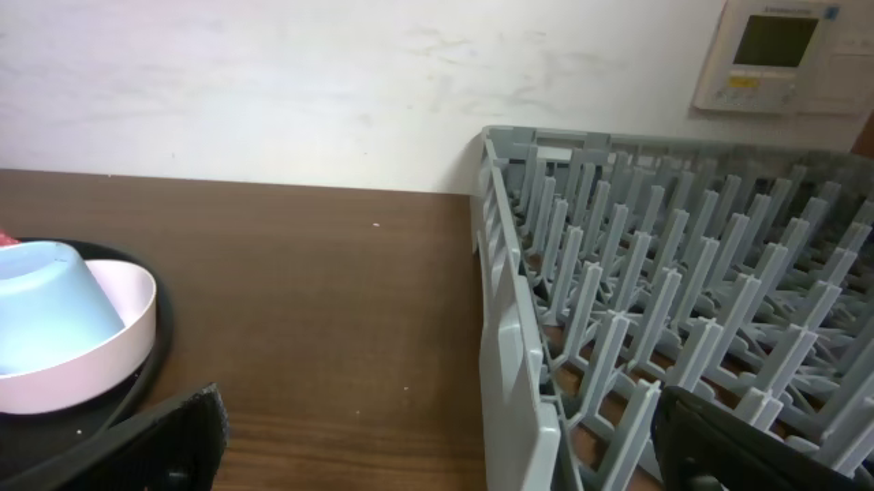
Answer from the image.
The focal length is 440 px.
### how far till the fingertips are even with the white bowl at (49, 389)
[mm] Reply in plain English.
In the gripper's forward direction, the gap from the tips to the white bowl at (49, 389) measures 127 millimeters.

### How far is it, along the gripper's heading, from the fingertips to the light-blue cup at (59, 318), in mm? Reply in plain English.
Along where the gripper points, the separation between its tips and the light-blue cup at (59, 318) is 149 millimeters.

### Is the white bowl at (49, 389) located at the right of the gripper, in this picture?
no

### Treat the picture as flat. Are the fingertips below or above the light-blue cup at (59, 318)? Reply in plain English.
The fingertips appear below the light-blue cup at (59, 318) in the picture.

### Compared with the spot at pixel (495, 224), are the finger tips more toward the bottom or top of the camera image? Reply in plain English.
The finger tips are nearer the bottom of the camera image than the spot at pixel (495, 224).

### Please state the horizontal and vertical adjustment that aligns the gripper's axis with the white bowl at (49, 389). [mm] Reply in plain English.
The in-plane displacement from the gripper axis to the white bowl at (49, 389) amounts to 228 millimeters left and 115 millimeters down.

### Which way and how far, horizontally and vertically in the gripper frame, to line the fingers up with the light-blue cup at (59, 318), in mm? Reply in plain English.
To center the light-blue cup at (59, 318) on the tool axis, the gripper moves 227 millimeters left and 80 millimeters down.

